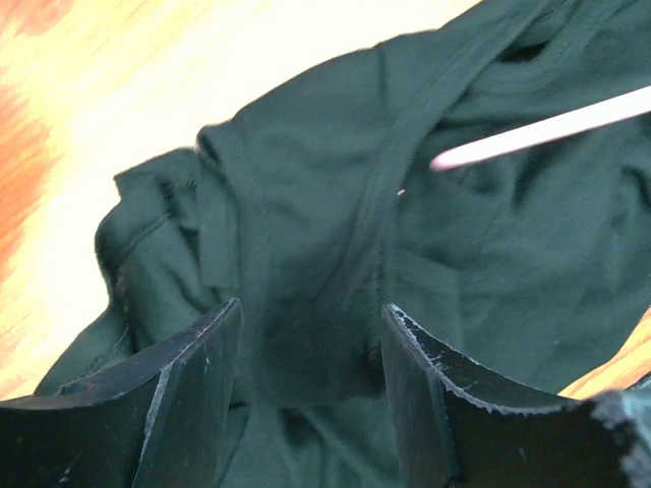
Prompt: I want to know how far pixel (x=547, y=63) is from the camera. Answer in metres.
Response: Approximately 0.184 metres.

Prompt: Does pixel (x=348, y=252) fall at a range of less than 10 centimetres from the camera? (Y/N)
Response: N

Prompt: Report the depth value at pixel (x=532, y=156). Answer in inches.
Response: I'd estimate 7.7 inches.

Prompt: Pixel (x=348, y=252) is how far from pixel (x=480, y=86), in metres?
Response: About 0.096 metres.

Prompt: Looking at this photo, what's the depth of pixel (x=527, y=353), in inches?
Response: 8.1 inches from the camera.

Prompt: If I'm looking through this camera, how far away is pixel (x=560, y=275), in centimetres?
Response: 18.7 centimetres.

